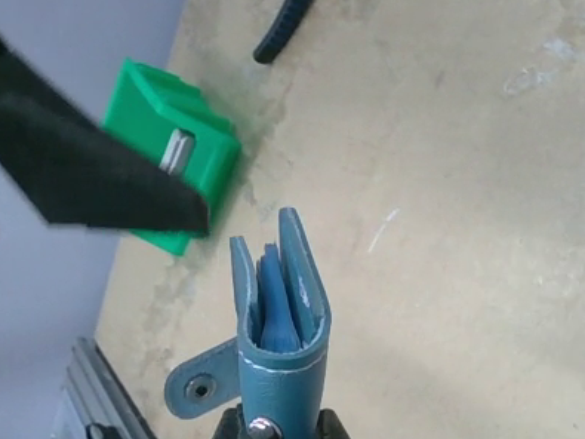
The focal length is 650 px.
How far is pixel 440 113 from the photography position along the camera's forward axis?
0.385 meters

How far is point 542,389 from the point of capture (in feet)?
0.956

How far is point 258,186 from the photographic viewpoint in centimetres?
54.5

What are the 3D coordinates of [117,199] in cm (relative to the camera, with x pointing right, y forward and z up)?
(-5.4, 19.9, 0.6)

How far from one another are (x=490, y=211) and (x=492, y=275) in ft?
0.113

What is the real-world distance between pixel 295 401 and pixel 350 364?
0.309 meters

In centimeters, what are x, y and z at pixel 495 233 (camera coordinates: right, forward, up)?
(10.5, 33.4, -0.8)

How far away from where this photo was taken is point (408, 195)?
39.4 centimetres

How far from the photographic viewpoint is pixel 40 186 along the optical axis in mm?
208

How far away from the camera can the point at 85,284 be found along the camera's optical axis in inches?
32.82

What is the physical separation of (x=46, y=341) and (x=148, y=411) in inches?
10.54

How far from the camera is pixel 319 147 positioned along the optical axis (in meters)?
0.482

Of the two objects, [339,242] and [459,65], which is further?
[339,242]

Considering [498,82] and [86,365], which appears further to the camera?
[86,365]

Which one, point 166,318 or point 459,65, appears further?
point 166,318

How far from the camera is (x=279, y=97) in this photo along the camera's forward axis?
21.46 inches

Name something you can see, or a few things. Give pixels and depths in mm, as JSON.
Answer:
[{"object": "teal-blue card holder", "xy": [277, 328], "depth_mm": 113}]

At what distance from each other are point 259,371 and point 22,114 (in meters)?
0.124
